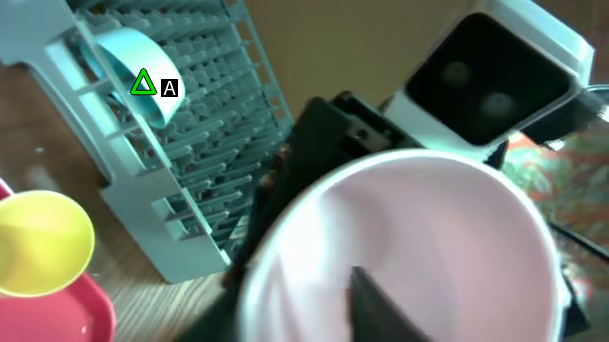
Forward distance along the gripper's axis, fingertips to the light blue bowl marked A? 23.9 centimetres
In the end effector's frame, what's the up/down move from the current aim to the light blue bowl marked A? up: 2.0 centimetres
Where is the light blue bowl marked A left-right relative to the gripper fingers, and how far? left: 15.9 centimetres
